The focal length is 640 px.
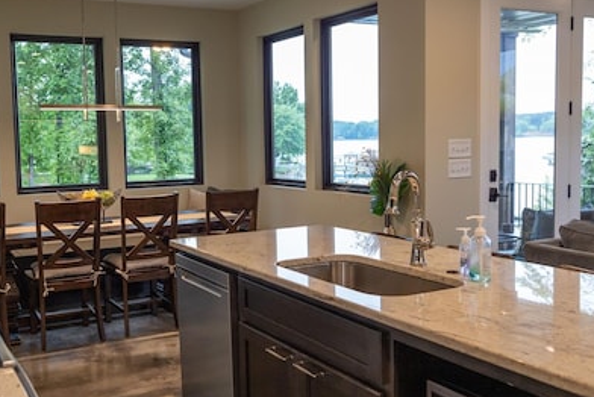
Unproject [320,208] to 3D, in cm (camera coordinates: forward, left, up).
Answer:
(570, -20, -9)

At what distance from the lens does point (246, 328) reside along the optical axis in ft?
8.30

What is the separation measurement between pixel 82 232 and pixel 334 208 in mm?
2185

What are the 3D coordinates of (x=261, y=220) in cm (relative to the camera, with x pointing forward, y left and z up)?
(665, 37, -23)

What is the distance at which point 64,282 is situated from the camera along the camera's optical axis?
4258 mm

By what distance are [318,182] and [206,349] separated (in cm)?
309

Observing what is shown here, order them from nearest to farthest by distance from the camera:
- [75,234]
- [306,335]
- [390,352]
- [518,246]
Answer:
1. [390,352]
2. [306,335]
3. [75,234]
4. [518,246]

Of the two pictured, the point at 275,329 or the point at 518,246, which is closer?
the point at 275,329

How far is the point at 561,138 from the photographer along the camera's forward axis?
17.4ft

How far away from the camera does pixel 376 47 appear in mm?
5017

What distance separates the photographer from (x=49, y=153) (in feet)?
19.4

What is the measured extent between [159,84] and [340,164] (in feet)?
6.97

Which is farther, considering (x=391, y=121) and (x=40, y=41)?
(x=40, y=41)

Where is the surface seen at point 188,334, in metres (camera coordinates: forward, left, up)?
(3.02, 0.51, -0.64)

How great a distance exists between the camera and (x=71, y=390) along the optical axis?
3544 mm

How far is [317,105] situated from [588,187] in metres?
2.34

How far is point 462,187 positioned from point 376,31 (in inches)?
53.5

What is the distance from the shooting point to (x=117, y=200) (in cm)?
601

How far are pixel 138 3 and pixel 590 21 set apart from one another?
3.99 meters

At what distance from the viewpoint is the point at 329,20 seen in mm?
5539

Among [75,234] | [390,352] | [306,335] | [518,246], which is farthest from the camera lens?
[518,246]

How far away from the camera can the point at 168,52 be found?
6.50 meters

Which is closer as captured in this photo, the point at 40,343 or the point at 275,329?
the point at 275,329
